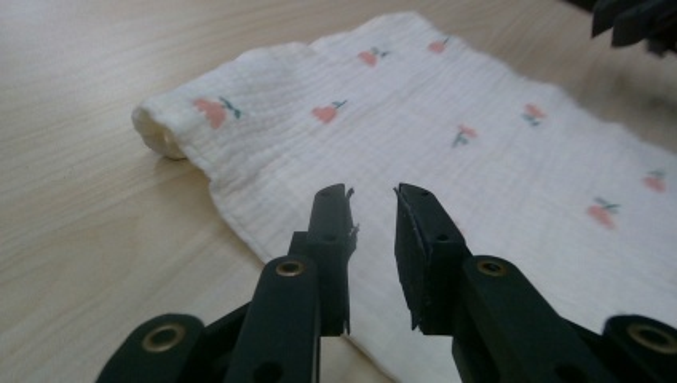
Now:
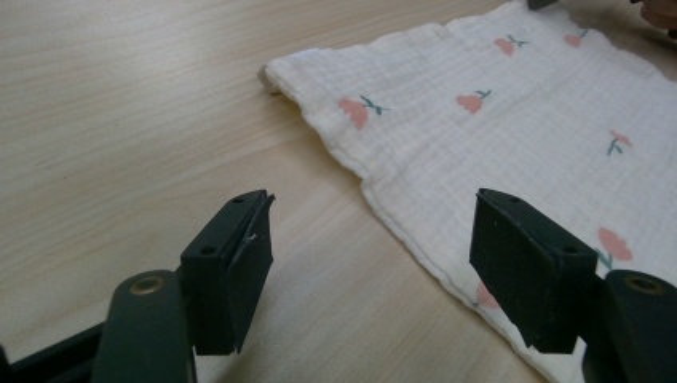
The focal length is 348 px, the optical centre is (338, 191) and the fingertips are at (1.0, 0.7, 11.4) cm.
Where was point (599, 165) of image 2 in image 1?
[443, 157]
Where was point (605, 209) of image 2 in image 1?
[444, 196]
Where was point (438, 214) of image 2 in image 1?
[282, 216]
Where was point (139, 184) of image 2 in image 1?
[49, 220]
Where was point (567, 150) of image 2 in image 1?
[415, 147]
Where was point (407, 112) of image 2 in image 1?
[265, 120]
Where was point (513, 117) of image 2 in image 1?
[367, 122]
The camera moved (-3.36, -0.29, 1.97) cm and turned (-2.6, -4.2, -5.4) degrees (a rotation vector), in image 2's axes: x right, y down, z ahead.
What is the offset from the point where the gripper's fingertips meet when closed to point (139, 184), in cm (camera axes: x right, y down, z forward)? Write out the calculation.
In image 1: (49, 220)
Lens distortion: small
Without the rotation = (49, 220) rotated by (2.6, 4.2, 5.4) degrees = (89, 178)
Parallax in x = 89 - 139 = -50 px
Pixels from centre = 89 - 338 = -249 px
Depth = (focal length * move right - pixels from centre * move ahead) / parallax = (348 * (-3.36) - (-249) * 1.97) / (-50) = (-1169.28 - (-490.53)) / (-50) = -678.75 / (-50) = 13.6 cm
Right of the camera = (x - centre x) * depth / focal length = (139 - 338) * 13.6 / 348 = -7.8 cm
Down from the camera = (y - centre y) * depth / focal length = (184 - 191) * 13.6 / 348 = -0.3 cm
Offset = (right, down, depth) - fingertips = (-7.8, -0.3, 13.6) - (1.0, 0.7, 11.4) = (-8.8, -1.0, 2.2) cm
Would the fingertips close on that exact spot? no
